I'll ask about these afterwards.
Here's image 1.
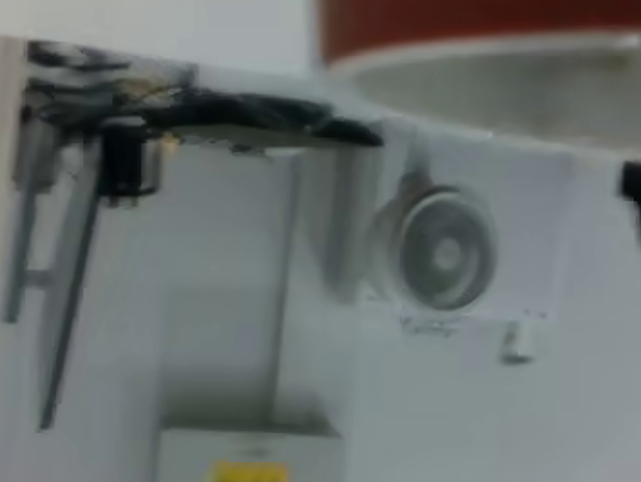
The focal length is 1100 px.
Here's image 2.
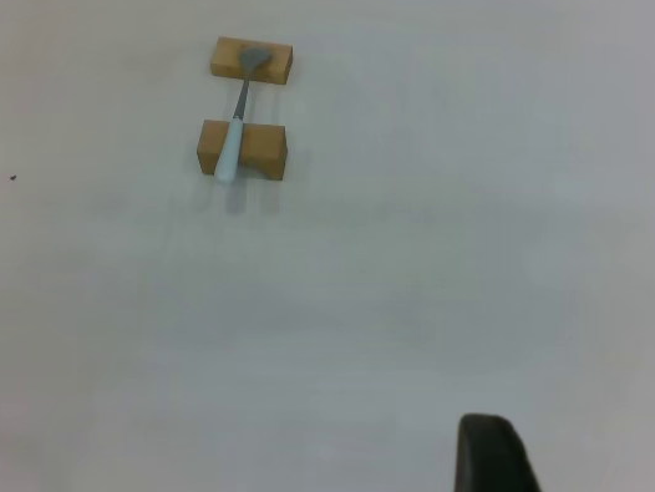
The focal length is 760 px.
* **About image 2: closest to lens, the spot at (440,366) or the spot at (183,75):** spot at (440,366)
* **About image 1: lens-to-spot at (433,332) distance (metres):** 3.2
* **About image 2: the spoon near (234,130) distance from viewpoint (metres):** 0.5
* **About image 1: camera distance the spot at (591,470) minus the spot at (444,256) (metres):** 0.7
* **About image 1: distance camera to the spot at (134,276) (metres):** 3.1
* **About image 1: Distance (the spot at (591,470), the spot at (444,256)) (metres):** 1.1
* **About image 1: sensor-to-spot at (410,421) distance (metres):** 3.2
